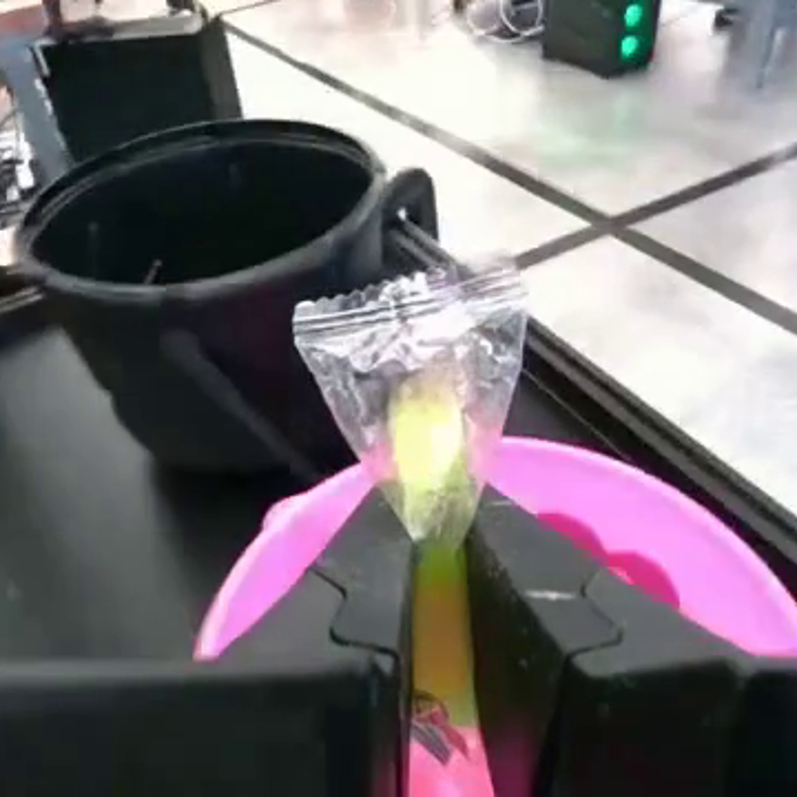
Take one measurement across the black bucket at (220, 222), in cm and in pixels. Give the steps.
Real size ≈ 19.3 cm
Opposite edges: (142, 444), (271, 121)
Size in the image = √((271 - 142)² + (444 - 121)²) = 348 px
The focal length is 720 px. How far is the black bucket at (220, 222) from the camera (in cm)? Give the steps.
Distance = focal length · real size / size in the image = 720 · 19.3 / 348 = 39.9 cm
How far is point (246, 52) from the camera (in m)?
3.71
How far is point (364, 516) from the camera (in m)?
0.09
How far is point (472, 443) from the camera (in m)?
0.11
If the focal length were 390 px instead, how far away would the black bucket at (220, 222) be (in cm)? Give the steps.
Distance = focal length · real size / size in the image = 390 · 19.3 / 348 = 21.6 cm
